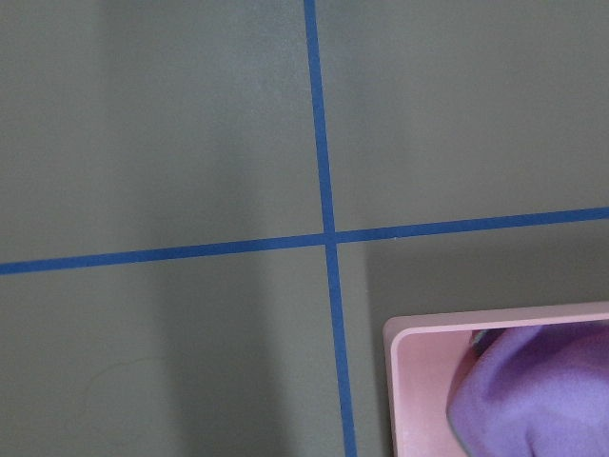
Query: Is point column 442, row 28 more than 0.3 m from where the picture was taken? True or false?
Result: true
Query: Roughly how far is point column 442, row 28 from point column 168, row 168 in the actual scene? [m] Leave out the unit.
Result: 0.276
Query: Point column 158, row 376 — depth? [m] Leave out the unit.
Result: 0.384
